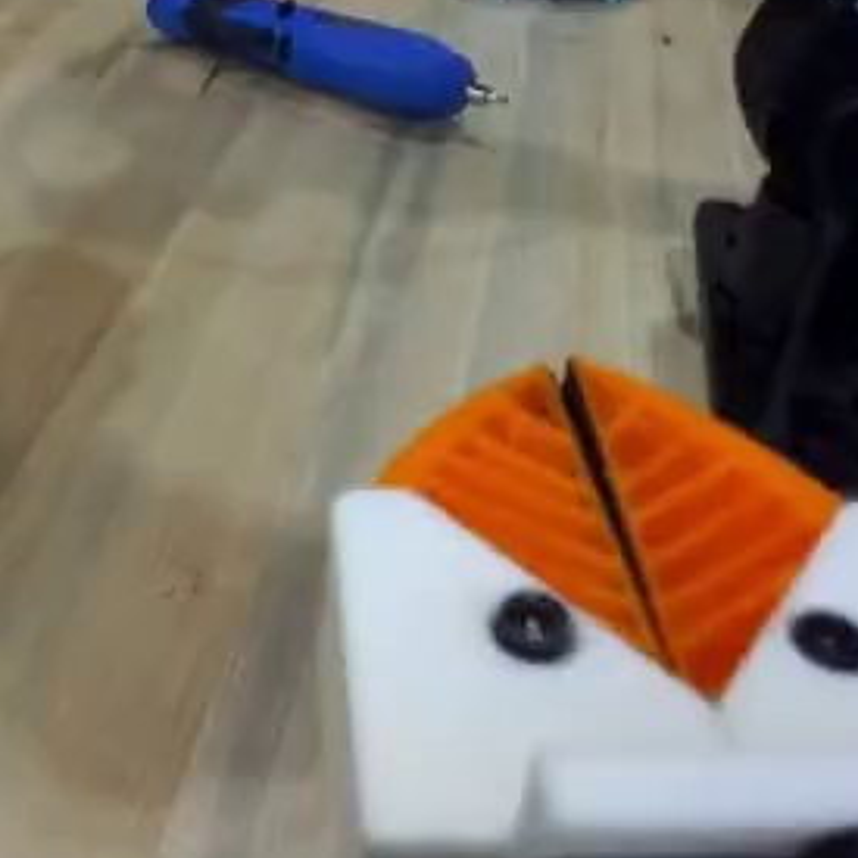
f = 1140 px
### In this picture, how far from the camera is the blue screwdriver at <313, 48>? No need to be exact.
Seen from the camera, the blue screwdriver at <313, 48> lies at a depth of 64 centimetres.

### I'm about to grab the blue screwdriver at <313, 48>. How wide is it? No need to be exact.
The real-world width of the blue screwdriver at <313, 48> is close to 4 centimetres.

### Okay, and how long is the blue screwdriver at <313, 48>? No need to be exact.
The true length of the blue screwdriver at <313, 48>, not its pixel size, is 22 centimetres.

